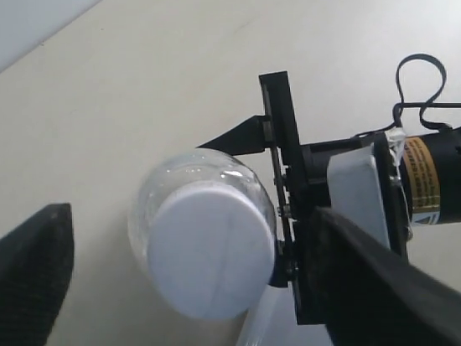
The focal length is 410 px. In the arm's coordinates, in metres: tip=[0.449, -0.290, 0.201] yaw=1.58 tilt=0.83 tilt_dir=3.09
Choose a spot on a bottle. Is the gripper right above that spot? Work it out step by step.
Bottle: pixel (201, 220)
Where the gripper would land: (196, 236)
Gap right in the image ~ 0.001 m
Gap up in the image ~ 0.004 m
Image right, in the arm's axes = (cos(yaw), sin(yaw)) = (cos(1.58), sin(1.58)) = (-0.009, 1.000)
Image up, in the arm's axes = (-sin(yaw), cos(yaw)) = (-1.000, -0.009)
Move = gap right * image right + gap up * image up = 0.001 * (-0.009, 1.000) + 0.004 * (-1.000, -0.009) = (-0.004, 0.001) m
New position = tip + move = (0.449, -0.290) + (-0.004, 0.001) = (0.445, -0.289) m
Length of the move = sqrt((-0.004)**2 + 0.001**2) = 0.004 m
Lined up (within 0.02 m)? 0.004 < 0.02, so yes
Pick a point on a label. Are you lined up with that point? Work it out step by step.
Label: pixel (419, 162)
Where the gripper would land: (196, 236)
Gap right in the image ~ 0.138 m
Gap up in the image ~ 0.066 m
Image right, in the arm's axes = (cos(yaw), sin(yaw)) = (cos(1.58), sin(1.58)) = (-0.009, 1.000)
Image up, in the arm's axes = (-sin(yaw), cos(yaw)) = (-1.000, -0.009)
Move = gap right * image right + gap up * image up = 0.138 * (-0.009, 1.000) + 0.066 * (-1.000, -0.009) = (-0.067, 0.137) m
New position = tip + move = (0.449, -0.290) + (-0.067, 0.137) = (0.382, -0.153) m
Length of the move = sqrt((-0.067)**2 + 0.137**2) = 0.153 m
Lined up (within 0.02 m)? 0.153 >= 0.02, so no
